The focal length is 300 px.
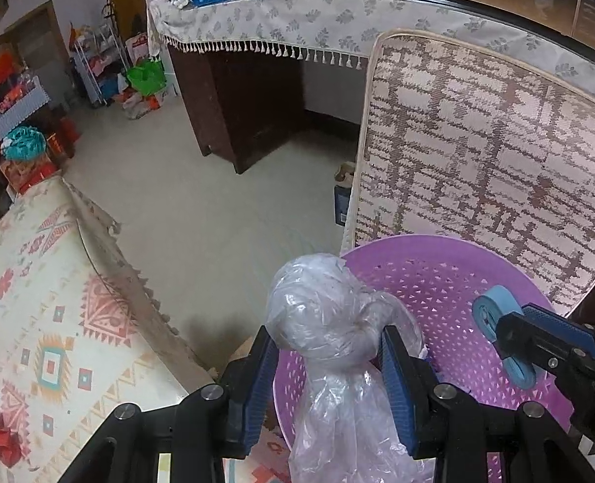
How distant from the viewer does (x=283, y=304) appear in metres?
0.099

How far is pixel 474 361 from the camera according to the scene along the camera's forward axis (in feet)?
0.820

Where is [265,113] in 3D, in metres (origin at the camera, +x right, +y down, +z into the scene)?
(-0.176, -0.653, 1.445)

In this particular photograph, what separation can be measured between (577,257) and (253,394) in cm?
41.7

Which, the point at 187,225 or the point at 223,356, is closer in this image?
the point at 223,356

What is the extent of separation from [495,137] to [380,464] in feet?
1.124

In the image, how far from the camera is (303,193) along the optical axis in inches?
55.07

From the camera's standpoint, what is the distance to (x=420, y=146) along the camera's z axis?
1.174 feet

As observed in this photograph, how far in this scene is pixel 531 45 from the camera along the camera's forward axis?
0.343 m

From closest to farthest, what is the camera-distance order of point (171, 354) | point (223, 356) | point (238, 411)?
point (238, 411), point (171, 354), point (223, 356)

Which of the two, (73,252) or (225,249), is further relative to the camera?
(225,249)

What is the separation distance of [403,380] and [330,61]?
32.41 inches

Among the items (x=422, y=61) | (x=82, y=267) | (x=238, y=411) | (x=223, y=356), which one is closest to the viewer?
(x=238, y=411)

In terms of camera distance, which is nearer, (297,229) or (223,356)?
(223,356)

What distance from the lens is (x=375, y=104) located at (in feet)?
1.211

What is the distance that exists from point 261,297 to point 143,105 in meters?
2.348

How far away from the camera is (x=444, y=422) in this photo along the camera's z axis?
6.0 cm

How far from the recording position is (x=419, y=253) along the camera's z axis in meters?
0.227

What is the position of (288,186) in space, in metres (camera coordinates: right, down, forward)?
(-0.045, -0.264, 1.443)

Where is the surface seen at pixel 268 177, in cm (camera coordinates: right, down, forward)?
(-14.7, -32.4, 150.5)

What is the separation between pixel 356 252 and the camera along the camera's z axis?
214 mm

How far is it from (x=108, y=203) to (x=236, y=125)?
95.9 cm

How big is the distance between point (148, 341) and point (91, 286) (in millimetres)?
99
